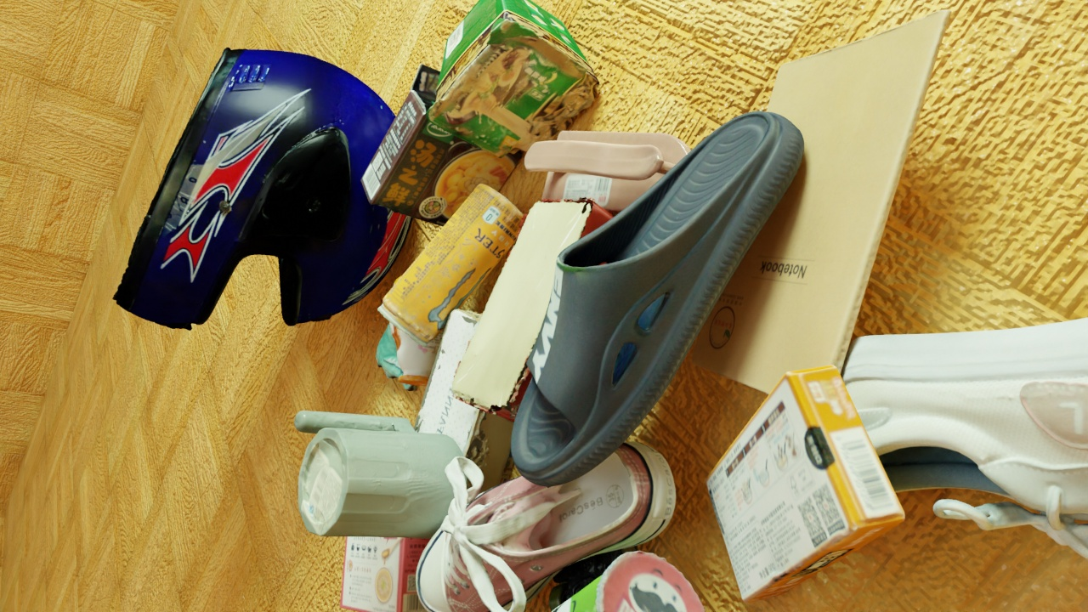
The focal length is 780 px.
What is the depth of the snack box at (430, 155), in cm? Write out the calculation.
Edge pixels: (437, 70), (369, 201)
Actual size across the view ≈ 13.7 cm
Apparent size = √((437 - 369)² + (201 - 70)²) = 148 px
Distance = focal length × actual size / apparent size = 780 × 13.7 / 148 = 72.2 cm
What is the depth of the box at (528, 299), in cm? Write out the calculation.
Edge pixels: (584, 198), (478, 409)
Actual size across the view ≈ 17.3 cm
Apparent size = √((584 - 478)² + (409 - 198)²) = 236 px
Distance = focal length × actual size / apparent size = 780 × 17.3 / 236 = 57.2 cm
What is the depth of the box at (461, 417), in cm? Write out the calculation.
Edge pixels: (449, 316), (500, 483)
Actual size across the view ≈ 14.9 cm
Apparent size = √((500 - 449)² + (483 - 316)²) = 175 px
Distance = focal length × actual size / apparent size = 780 × 14.9 / 175 = 66.4 cm
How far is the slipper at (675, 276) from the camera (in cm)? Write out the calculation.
Edge pixels: (749, 112), (526, 480)
Actual size across the view ≈ 26.0 cm
Apparent size = √((749 - 526)² + (480 - 112)²) = 430 px
Distance = focal length × actual size / apparent size = 780 × 26.0 / 430 = 47.2 cm
